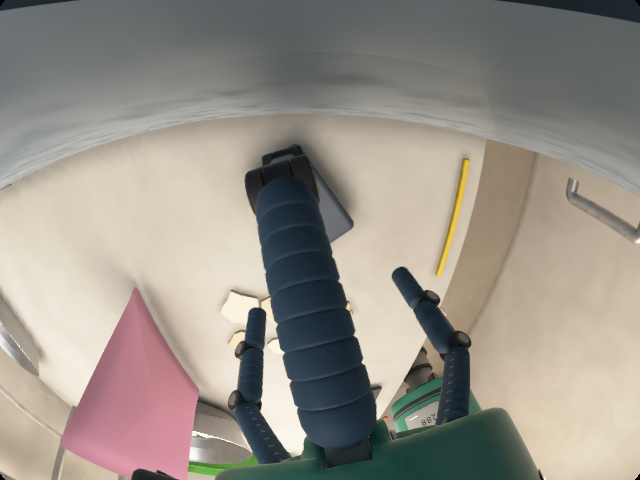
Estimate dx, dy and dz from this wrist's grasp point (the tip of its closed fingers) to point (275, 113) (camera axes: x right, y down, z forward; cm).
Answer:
(-4.7, -15.3, 5.7)

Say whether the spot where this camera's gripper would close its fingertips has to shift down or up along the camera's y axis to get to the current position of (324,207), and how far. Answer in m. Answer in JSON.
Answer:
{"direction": "up", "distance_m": 0.054}

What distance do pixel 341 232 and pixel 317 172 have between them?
0.273 feet

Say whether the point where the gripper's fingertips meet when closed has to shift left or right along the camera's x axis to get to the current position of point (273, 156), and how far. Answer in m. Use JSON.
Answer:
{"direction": "left", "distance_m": 0.018}

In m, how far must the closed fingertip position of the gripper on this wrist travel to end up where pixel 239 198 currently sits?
0.176

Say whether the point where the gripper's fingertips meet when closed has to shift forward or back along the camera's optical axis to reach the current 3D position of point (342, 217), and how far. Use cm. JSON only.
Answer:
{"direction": "forward", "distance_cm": 11.9}

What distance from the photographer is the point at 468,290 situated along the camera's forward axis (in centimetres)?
164.6

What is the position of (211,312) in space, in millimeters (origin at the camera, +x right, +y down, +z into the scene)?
(-195, 130, 385)

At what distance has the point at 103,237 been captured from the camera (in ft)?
0.939

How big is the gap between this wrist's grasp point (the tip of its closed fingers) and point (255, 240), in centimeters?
18.0

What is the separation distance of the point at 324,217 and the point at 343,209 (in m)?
0.026

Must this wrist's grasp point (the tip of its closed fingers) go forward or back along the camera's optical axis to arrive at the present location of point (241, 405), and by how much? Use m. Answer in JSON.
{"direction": "back", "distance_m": 0.061}

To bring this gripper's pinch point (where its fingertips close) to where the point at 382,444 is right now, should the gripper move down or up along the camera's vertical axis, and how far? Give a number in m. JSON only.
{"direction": "down", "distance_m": 0.023}

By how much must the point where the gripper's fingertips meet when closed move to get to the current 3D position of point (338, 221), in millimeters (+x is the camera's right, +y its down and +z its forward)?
(25, -38, 121)

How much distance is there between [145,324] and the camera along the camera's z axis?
325 mm

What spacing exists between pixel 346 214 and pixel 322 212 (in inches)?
1.23

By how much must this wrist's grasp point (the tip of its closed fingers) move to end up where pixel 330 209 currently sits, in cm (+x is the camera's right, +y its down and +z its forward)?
(1.5, -5.1, 11.2)

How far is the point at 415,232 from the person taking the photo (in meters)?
0.362

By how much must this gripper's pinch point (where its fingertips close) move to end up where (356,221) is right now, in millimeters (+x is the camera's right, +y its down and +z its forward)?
(54, -41, 163)

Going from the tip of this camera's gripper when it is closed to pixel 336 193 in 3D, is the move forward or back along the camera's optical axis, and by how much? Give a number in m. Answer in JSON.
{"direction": "forward", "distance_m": 0.139}
